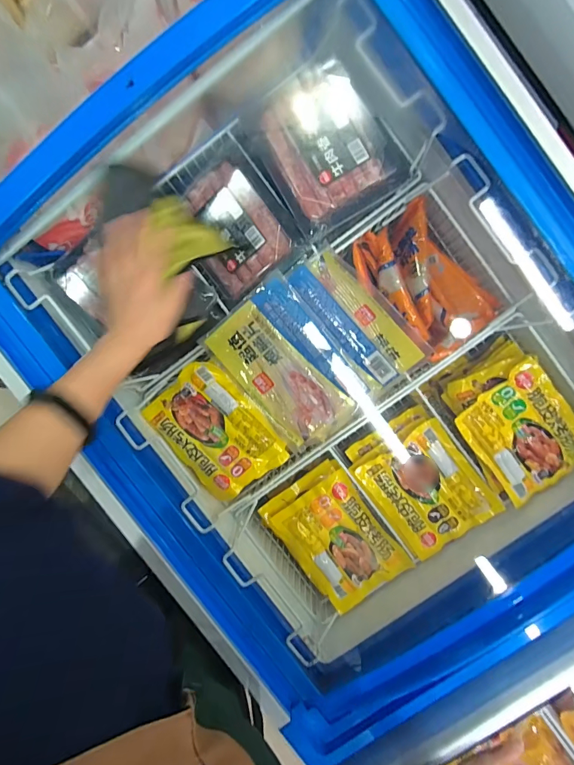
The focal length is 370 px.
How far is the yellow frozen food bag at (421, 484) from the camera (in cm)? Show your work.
Opposite edges: (370, 434), (445, 546)
Actual span ≈ 24.3 cm
Apparent span = √((445 − 370)² + (546 − 434)²) = 135 px
Depth = focal length × actual span ÷ apparent span = 370 × 24.3 ÷ 135 = 66.6 cm
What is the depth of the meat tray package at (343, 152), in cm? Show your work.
Opposite edges: (280, 87), (366, 204)
Actual span ≈ 23.5 cm
Apparent span = √((366 − 280)² + (204 − 87)²) = 145 px
Depth = focal length × actual span ÷ apparent span = 370 × 23.5 ÷ 145 = 60.0 cm
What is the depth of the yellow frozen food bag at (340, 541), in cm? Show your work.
Opposite edges: (302, 494), (375, 591)
Actual span ≈ 22.7 cm
Apparent span = √((375 − 302)² + (591 − 494)²) = 121 px
Depth = focal length × actual span ÷ apparent span = 370 × 22.7 ÷ 121 = 69.4 cm
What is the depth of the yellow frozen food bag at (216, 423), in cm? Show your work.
Opposite edges: (182, 368), (272, 470)
Actual span ≈ 23.6 cm
Apparent span = √((272 − 182)² + (470 − 368)²) = 136 px
Depth = focal length × actual span ÷ apparent span = 370 × 23.6 ÷ 136 = 64.2 cm
